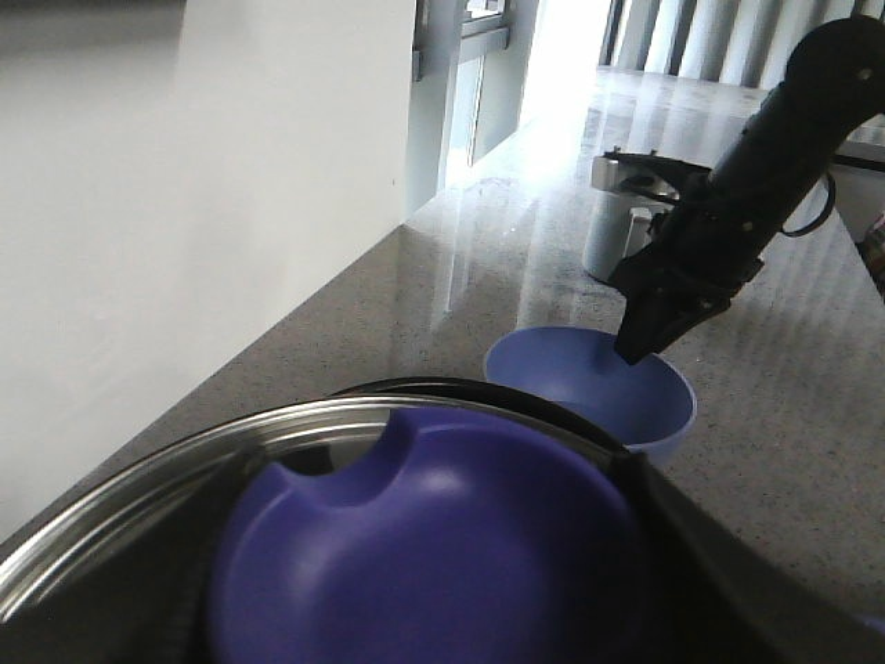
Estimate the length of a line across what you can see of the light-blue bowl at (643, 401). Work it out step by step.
True size ~ 14.7 cm
Opposite edges: (507, 335), (690, 426)
Size in the image = sqrt((690 - 507)**2 + (426 - 335)**2) = 204 px
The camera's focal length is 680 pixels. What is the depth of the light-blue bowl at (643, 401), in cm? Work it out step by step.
Depth = focal length * true size / size in the image = 680 * 14.7 / 204 = 49.0 cm
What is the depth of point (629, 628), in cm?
8.7
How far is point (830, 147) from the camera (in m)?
0.405
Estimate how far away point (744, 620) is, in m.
0.068
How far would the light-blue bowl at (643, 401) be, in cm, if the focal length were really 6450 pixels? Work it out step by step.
Depth = focal length * true size / size in the image = 6450 * 14.7 / 204 = 464.8 cm
